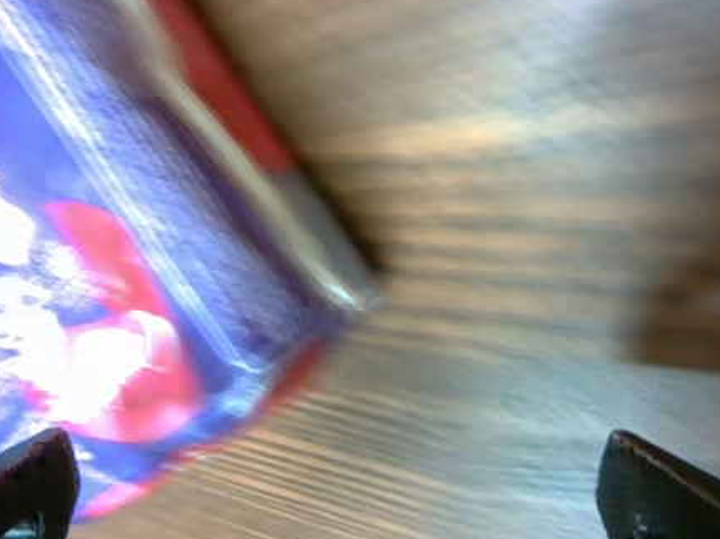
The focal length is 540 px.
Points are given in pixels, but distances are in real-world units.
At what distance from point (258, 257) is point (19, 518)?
6.6cm

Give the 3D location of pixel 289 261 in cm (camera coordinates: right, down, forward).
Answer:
(-1.6, -0.2, 12.5)

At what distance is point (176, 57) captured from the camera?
0.417 feet

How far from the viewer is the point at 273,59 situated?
13.0 cm

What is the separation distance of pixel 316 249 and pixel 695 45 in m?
0.083

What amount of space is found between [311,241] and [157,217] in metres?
0.036

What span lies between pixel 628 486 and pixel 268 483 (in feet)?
0.410

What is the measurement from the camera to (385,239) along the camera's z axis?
132 millimetres

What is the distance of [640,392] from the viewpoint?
11.6cm

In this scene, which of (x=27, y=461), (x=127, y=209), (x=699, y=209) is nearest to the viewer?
(x=27, y=461)

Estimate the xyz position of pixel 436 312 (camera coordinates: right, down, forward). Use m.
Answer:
(0.018, 0.010, 0.132)

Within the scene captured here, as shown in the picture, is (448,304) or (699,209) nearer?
(699,209)

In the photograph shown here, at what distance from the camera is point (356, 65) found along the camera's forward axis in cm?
12.1

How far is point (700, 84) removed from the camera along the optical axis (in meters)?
0.095

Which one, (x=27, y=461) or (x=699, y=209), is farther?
(x=699, y=209)

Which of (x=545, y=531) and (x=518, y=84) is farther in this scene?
(x=545, y=531)

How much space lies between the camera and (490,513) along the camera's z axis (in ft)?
0.470

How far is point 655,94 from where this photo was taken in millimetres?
98

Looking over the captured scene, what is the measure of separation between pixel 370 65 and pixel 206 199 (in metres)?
0.047

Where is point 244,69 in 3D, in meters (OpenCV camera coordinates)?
(-0.029, -0.051, 0.135)

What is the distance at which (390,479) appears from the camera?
15.6cm

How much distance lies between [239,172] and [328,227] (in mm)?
25

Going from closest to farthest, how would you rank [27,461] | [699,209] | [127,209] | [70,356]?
[27,461], [699,209], [127,209], [70,356]
